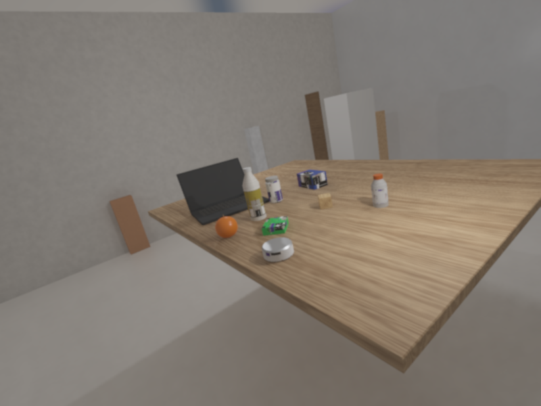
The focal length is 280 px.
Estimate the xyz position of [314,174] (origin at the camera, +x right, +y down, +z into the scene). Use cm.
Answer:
(20.3, -12.9, 130.6)

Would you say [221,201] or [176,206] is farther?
[176,206]

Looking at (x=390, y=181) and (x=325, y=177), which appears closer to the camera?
(x=390, y=181)

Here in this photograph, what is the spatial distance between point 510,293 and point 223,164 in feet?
5.52

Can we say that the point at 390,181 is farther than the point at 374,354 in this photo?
Yes

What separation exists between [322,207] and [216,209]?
1.661ft

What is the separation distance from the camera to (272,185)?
1.22m

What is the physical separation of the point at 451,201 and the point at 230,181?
95.8 centimetres

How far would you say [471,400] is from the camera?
1.08m

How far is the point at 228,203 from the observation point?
4.466 feet

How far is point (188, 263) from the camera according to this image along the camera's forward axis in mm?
2715

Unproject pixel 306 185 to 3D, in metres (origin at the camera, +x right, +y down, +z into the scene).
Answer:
(0.171, -0.083, 1.370)

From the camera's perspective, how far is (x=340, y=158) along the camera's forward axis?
2.52 metres

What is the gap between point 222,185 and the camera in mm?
1429

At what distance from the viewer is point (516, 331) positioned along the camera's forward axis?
1.31 metres

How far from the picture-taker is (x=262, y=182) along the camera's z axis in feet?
5.58

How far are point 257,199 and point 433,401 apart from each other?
1035 mm
